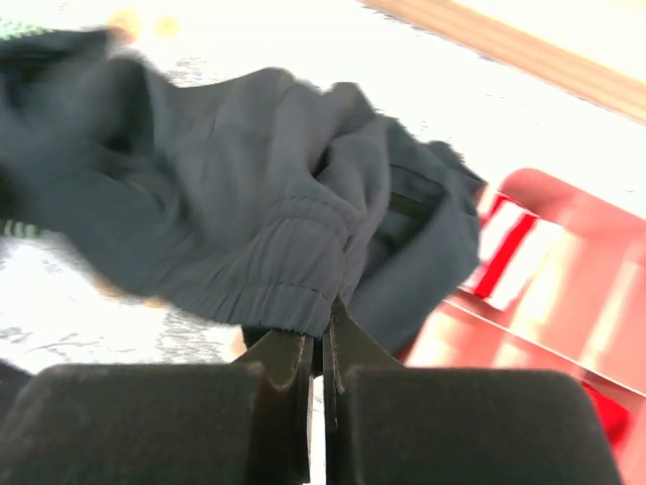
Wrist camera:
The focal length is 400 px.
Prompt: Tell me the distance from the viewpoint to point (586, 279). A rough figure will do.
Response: 33 centimetres

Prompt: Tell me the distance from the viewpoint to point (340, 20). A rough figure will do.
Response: 37 centimetres

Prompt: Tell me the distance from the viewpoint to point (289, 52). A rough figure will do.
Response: 37 centimetres

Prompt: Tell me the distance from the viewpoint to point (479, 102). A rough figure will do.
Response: 36 centimetres

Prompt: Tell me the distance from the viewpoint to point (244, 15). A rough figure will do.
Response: 37 centimetres

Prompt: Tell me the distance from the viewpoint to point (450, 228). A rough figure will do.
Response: 26 centimetres

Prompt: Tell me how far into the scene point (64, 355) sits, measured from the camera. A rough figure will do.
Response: 37 centimetres

